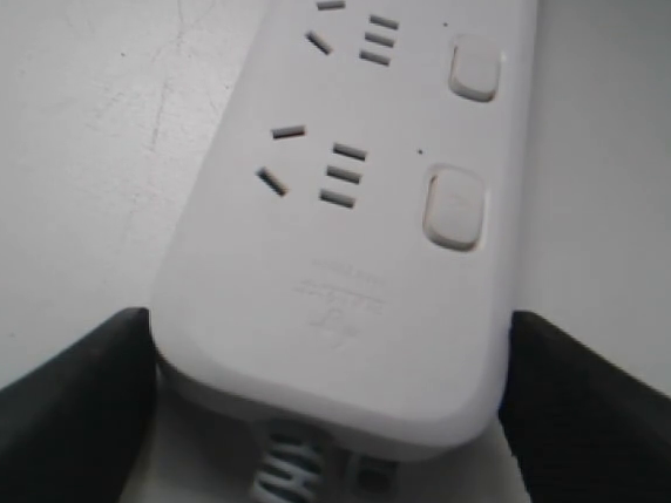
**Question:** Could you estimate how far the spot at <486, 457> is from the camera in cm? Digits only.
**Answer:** 12.8

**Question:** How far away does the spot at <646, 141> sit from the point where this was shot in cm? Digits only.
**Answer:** 17.0

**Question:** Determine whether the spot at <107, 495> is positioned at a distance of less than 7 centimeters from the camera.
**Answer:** no

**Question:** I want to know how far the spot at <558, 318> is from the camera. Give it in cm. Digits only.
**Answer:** 14.3

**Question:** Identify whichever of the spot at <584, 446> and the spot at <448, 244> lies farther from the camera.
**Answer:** spot at <448, 244>

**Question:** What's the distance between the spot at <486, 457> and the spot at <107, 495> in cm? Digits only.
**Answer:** 7.7

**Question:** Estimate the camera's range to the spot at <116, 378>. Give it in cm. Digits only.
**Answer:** 10.2

